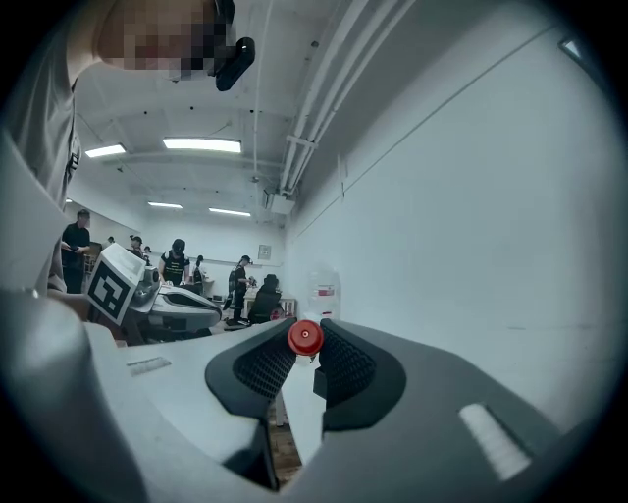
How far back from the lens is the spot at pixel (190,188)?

346.9 centimeters.

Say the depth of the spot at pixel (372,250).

103.7 centimeters.

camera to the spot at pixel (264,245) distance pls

519.6 centimeters.

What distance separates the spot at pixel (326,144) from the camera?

219.8 centimeters.

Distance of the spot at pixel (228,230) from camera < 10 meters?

Yes.

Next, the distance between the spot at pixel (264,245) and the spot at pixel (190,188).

302.8 centimeters.

